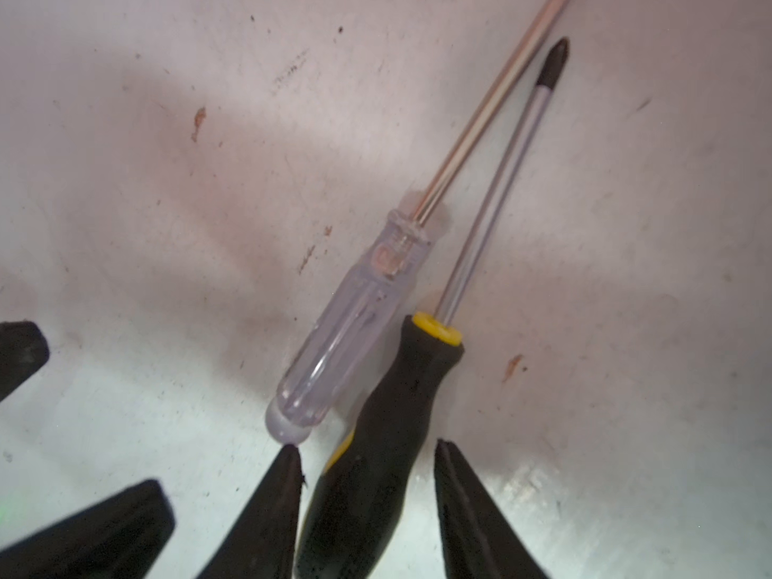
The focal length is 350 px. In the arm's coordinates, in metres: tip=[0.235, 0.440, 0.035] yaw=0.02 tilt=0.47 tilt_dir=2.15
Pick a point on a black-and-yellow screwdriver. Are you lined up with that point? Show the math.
Black-and-yellow screwdriver: at (356, 507)
Spot straight below the gripper: (358, 461)
Error right in the picture ~ 0.000 m
Error up in the picture ~ -0.010 m
Picture right, in the arm's axes = (cos(yaw), sin(yaw)) = (cos(0.02), sin(0.02)) = (1.000, 0.020)
Picture up, in the arm's axes = (-sin(yaw), cos(yaw)) = (-0.020, 1.000)
Move = error right * picture right + error up * picture up = 0.000 * (1.000, 0.020) + (-0.010) * (-0.020, 1.000) = (0.000, -0.010) m
New position = tip + move = (0.235, 0.440) + (0.000, -0.010) = (0.235, 0.430) m
Distance to move = sqrt(0.000**2 + (-0.010)**2) = 0.010 m
Lined up (within 0.02 m)? 0.010 < 0.02, so yes
